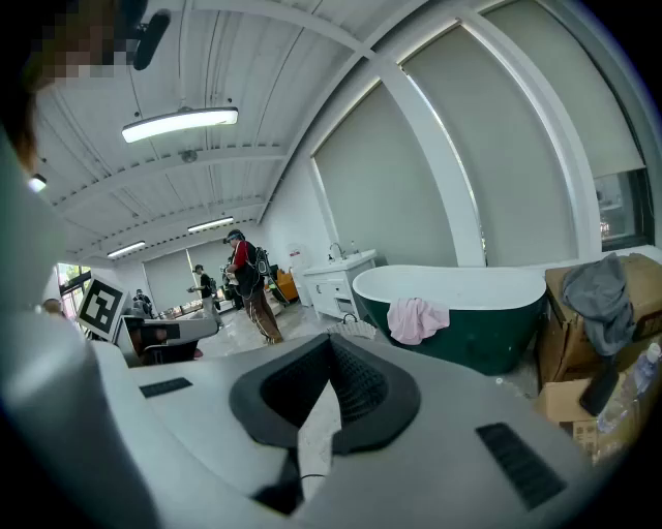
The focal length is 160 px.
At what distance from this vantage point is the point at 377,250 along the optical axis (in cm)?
185.3

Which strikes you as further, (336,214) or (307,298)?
(307,298)

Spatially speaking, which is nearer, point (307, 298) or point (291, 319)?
point (291, 319)

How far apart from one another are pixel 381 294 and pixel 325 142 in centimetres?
218.2

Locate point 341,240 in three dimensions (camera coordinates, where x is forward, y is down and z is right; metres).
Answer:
(2.311, -0.283, 0.159)

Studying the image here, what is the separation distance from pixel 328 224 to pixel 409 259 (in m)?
1.27

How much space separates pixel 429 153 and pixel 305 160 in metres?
1.88

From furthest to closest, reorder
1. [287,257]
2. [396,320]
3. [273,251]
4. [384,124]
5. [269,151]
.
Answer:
[273,251]
[287,257]
[269,151]
[384,124]
[396,320]

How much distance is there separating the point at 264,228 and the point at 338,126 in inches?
160.60

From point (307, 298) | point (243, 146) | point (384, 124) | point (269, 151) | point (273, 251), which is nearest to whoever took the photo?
point (384, 124)

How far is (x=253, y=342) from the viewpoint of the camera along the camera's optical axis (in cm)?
202.1

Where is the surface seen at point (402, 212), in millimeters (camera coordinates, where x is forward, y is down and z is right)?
(1453, -471, 720)

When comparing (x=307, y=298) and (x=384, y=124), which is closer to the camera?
(x=384, y=124)

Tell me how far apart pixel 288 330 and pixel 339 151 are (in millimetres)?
2635

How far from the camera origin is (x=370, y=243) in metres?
1.90

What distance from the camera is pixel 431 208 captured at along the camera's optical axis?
1.22 meters

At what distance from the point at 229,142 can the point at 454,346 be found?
3.15 metres

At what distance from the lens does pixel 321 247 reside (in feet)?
8.34

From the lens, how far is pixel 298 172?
8.023ft

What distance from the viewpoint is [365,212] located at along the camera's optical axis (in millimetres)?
1825

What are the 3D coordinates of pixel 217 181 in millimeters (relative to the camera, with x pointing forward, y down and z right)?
(2409, -1486, -2163)

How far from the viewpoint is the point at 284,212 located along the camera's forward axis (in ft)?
10.84

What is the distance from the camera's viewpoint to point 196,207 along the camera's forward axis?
2.85 meters
